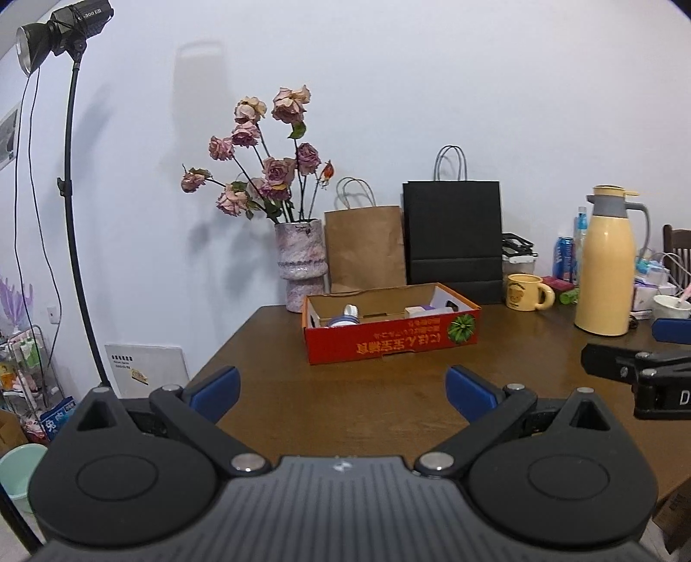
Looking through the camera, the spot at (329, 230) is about 0.875 m away.
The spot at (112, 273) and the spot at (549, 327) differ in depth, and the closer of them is the spot at (549, 327).
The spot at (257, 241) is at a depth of 0.931 m.
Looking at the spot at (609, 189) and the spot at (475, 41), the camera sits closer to the spot at (609, 189).
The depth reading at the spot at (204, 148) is 0.868 m.
